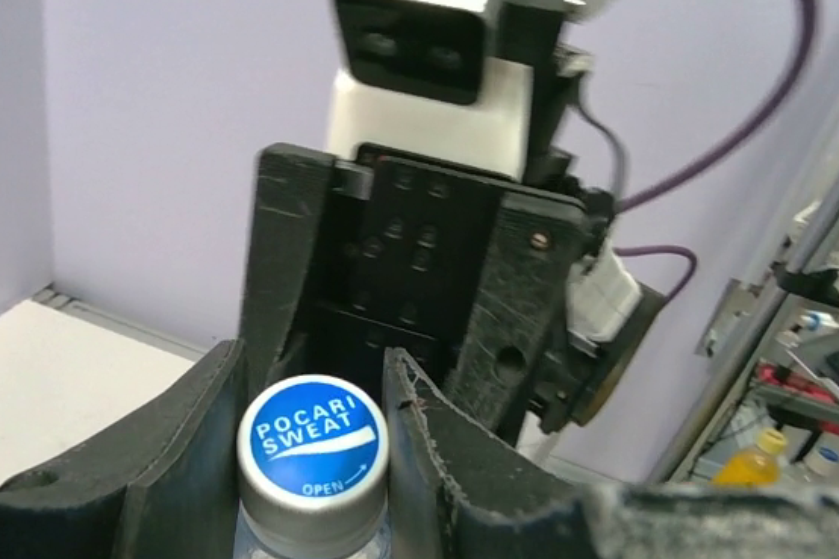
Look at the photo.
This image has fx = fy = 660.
If the right half of the photo were blacked out, could you still see the bottle cap at (770,441)? Answer in JSON. -> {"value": "no"}
If x were measured rightward from the left edge, which of the bottle cap at (770,441) and the image centre would have the higher x, the object or the centre? Answer in JSON. -> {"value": "the object"}
